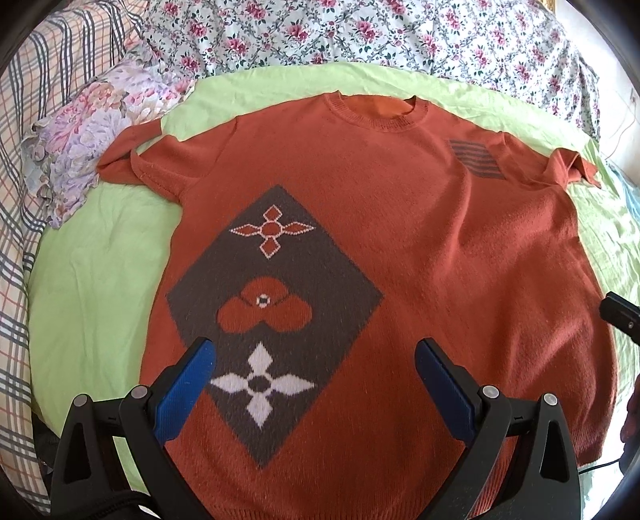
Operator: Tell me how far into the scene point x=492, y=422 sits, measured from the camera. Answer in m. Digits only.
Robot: 0.049
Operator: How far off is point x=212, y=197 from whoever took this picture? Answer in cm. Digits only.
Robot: 24.3
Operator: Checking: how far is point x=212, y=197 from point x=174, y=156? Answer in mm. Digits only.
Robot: 142
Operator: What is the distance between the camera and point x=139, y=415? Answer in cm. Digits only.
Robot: 5.2
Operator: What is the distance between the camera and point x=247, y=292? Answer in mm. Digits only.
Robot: 188
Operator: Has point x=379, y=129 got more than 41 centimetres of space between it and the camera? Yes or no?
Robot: no
